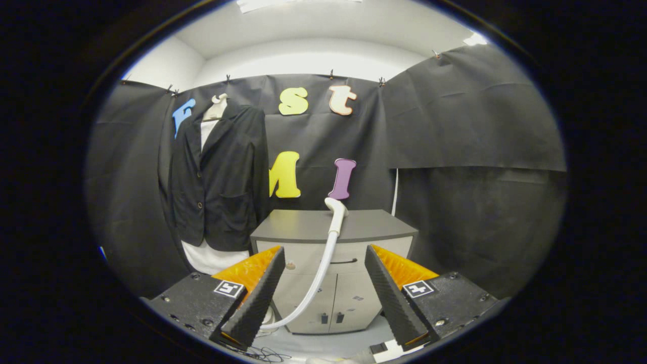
When the point at (405, 266) and the grey cabinet at pixel (354, 224) are compared by distance to the camera, the closer is the point at (405, 266).
The distance separating the point at (201, 227) and the point at (339, 224) is roughly four hundred eighty-nine millimetres.
In the comparison between the dark jacket at pixel (219, 174) and the point at (427, 191), the closer to the camera is the dark jacket at pixel (219, 174).
Looking at the point at (355, 183) and the point at (339, 224), the camera sits closer to the point at (339, 224).
The point at (257, 121) has a depth from the camera of five hundred nineteen millimetres.
